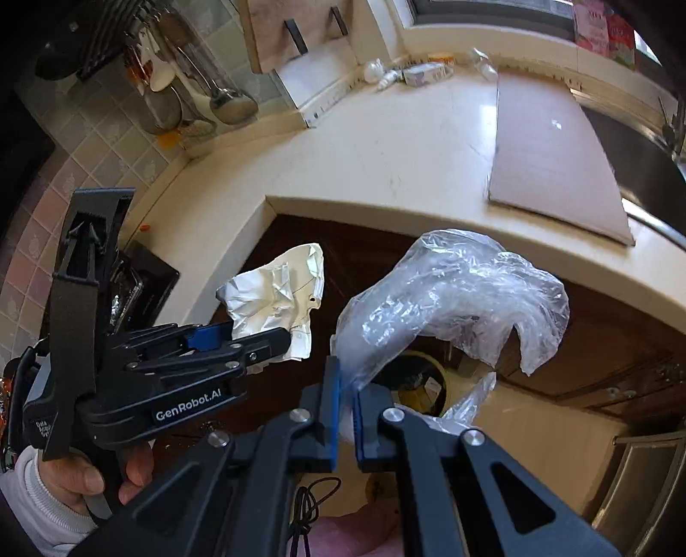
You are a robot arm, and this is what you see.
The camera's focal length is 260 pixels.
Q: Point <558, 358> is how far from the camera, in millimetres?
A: Depth: 354 millimetres.
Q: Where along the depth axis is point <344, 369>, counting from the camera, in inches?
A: 4.3 inches or so.
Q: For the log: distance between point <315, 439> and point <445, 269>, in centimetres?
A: Close to 9.7 centimetres.
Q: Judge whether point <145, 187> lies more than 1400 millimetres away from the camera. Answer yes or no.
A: No.
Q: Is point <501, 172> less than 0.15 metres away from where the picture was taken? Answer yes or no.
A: No.
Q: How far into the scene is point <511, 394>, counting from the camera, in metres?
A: About 0.694 metres from the camera.
